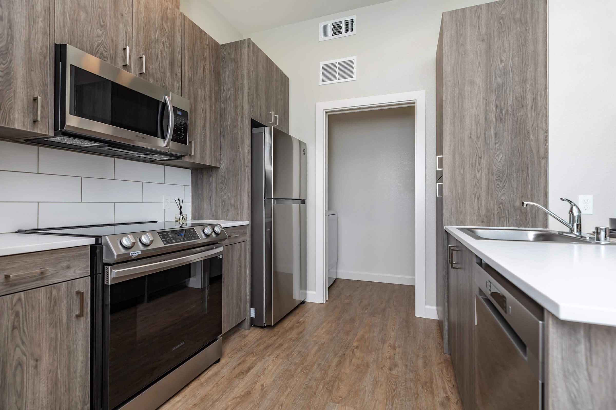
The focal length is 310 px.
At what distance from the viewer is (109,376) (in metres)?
1.29

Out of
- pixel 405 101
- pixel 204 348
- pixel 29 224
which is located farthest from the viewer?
pixel 405 101

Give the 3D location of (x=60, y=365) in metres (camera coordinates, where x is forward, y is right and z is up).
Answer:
(1.17, -0.95, -0.62)

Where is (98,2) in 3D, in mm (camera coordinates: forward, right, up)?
(1566, -1069, 1036)

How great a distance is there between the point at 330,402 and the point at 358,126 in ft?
11.1

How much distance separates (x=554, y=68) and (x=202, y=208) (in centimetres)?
275

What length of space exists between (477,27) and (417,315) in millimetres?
2357

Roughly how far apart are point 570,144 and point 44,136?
9.70ft

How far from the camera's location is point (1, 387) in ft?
3.31

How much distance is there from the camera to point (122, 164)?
206 cm

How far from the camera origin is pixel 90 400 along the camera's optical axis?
50.4 inches

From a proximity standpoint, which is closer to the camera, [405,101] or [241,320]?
[241,320]

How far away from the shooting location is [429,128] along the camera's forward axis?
9.23 feet

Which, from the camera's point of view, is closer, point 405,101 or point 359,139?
point 405,101

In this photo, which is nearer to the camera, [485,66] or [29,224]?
[29,224]

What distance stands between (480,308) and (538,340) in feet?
1.76

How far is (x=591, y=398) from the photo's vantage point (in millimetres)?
547

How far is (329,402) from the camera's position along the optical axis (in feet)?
5.32

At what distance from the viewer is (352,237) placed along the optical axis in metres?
4.26

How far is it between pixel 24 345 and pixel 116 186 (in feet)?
3.82

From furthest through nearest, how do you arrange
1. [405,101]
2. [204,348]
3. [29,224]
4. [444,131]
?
1. [405,101]
2. [444,131]
3. [204,348]
4. [29,224]

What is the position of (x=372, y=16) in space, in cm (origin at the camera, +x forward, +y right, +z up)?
(306, 65, 188)

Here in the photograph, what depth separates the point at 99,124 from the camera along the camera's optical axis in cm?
152
